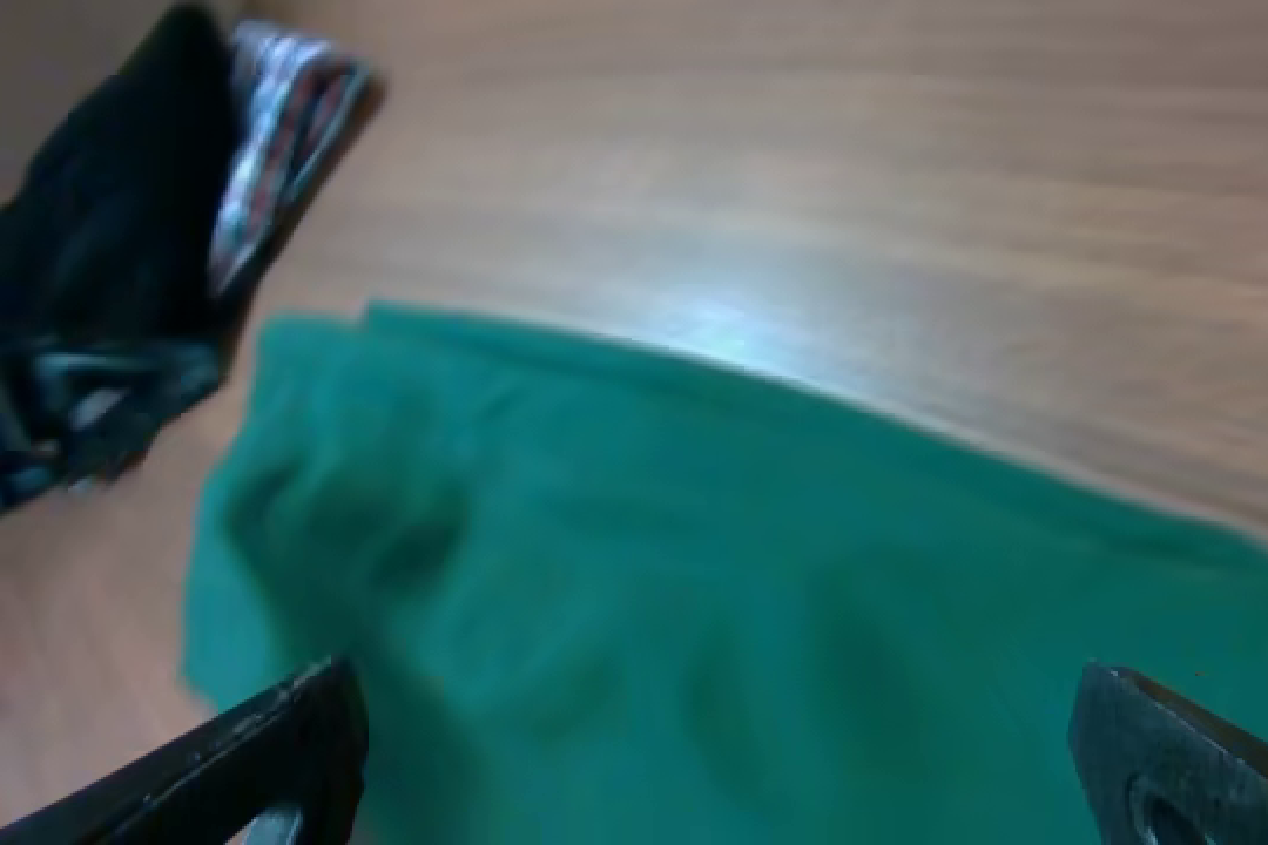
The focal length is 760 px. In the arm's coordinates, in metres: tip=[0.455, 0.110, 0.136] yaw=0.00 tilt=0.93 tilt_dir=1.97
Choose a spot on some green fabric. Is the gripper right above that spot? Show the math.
Green fabric: at (722, 618)
Where the gripper would land: (974, 725)
Gap right in the image: about -0.083 m
Gap up in the image: about 0.035 m
Image right, in the arm's axes = (cos(yaw), sin(yaw)) = (cos(0.00), sin(0.00)) = (1.000, 0.000)
Image up, in the arm's axes = (-sin(yaw), cos(yaw)) = (0.000, 1.000)
Move = gap right * image right + gap up * image up = -0.083 * (1.000, 0.000) + 0.035 * (0.000, 1.000) = (-0.083, 0.035) m
New position = tip + move = (0.455, 0.110) + (-0.083, 0.035) = (0.372, 0.145) m
Distance to move = sqrt((-0.083)^2 + 0.035^2) = 0.090 m
Lined up (within 0.02 m)? 0.090 >= 0.02, so no
